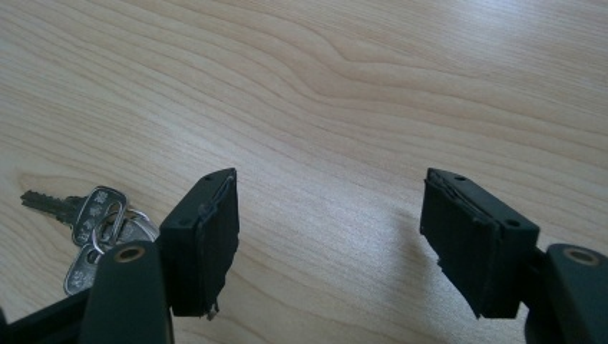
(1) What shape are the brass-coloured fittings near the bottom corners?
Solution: Round, like small rings
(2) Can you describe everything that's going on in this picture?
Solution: Two black gripper fingers are spread apart over a pale wood-grain surface. A small bunch of metal keys on a ring lies at the left, partly hidden behind the left finger. The rest of the surface in view is bare.
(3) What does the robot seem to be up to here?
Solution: It may be getting ready to pick up the keys, though its open gripper isn't holding anything yet.
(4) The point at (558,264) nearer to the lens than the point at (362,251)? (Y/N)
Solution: Y.
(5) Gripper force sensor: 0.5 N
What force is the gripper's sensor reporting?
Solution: The gripper's force sensor reads 0.5 N.
